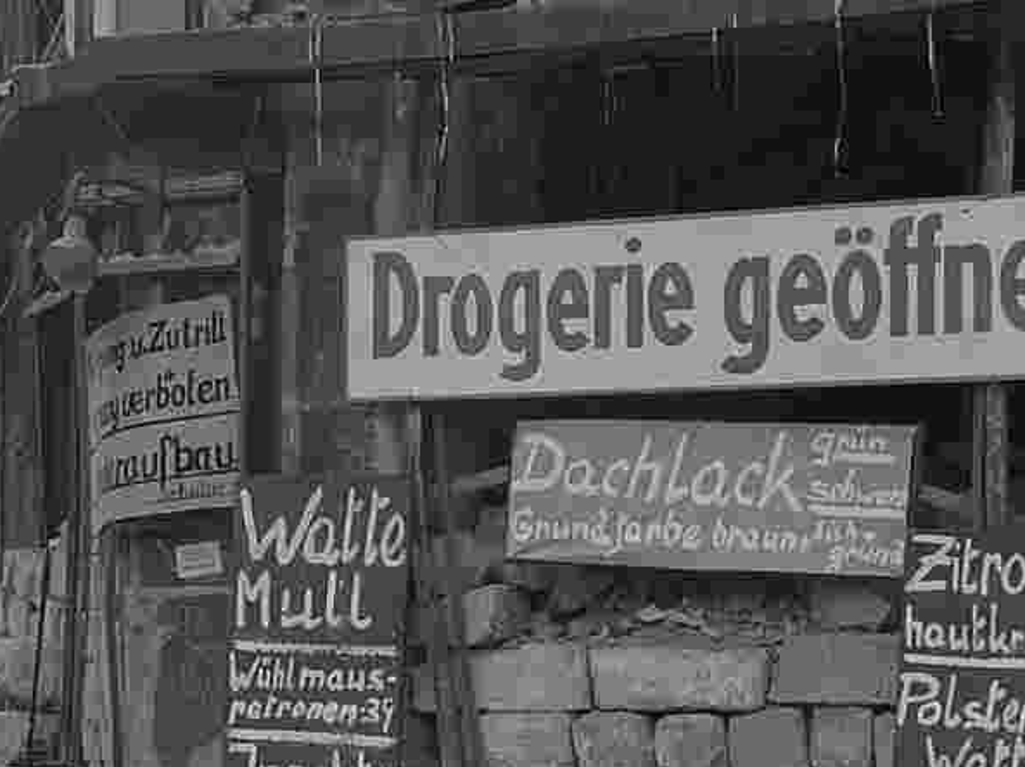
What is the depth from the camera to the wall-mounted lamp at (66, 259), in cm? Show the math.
Edge pixels: (71, 217), (71, 293)
Actual size across the line of sight ≈ 28.4 cm
Size in the image = 293 − 217 = 76 px
Focal length ≈ 1920 px
Depth = focal length × actual size / size in the image = 1920 × 28.4 / 76 = 717.5 cm
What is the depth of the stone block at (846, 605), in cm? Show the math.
Edge pixels: (809, 604), (894, 606)
Actual size across the line of sight ≈ 27.7 cm
Size in the image = √((894 − 809)² + (606 − 604)²) = 85 px
Depth = focal length × actual size / size in the image = 1920 × 27.7 / 85 = 625.7 cm
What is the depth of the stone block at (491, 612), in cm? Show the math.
Edge pixels: (461, 616), (530, 616)
Actual size across the line of sight ≈ 23.6 cm
Size in the image = 530 − 461 = 69 px
Depth = focal length × actual size / size in the image = 1920 × 23.6 / 69 = 656.7 cm
